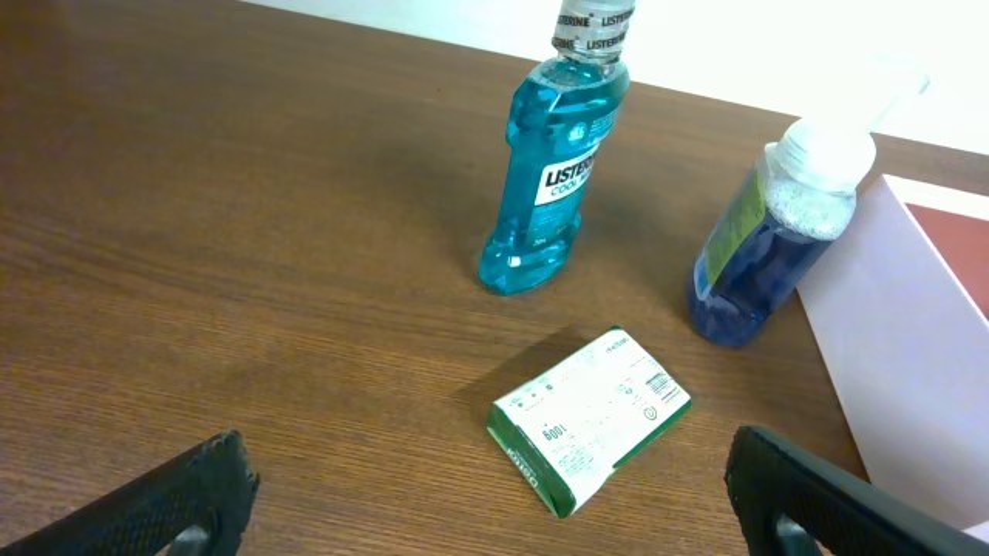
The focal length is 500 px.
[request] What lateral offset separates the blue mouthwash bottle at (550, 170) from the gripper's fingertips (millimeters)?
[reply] Around 28 mm right.
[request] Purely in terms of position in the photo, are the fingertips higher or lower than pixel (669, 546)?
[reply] The fingertips are higher in the photo.
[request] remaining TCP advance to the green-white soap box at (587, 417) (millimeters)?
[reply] Still 108 mm.
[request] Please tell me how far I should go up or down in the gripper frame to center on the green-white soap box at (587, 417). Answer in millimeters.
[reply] It's 86 mm down.
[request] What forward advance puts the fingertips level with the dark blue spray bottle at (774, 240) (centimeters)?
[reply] The dark blue spray bottle at (774, 240): 17.1 cm.
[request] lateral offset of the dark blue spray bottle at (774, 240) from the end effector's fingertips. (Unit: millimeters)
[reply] Best guess: 144 mm right.
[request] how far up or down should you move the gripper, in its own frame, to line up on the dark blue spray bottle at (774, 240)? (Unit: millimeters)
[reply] Go 23 mm down.
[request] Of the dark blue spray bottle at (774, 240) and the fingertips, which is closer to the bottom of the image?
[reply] The fingertips are nearer the bottom of the image than the dark blue spray bottle at (774, 240).
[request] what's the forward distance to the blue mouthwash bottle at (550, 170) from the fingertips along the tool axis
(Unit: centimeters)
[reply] Estimated 18.0 cm.
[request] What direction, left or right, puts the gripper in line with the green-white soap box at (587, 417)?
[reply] I'd say right.
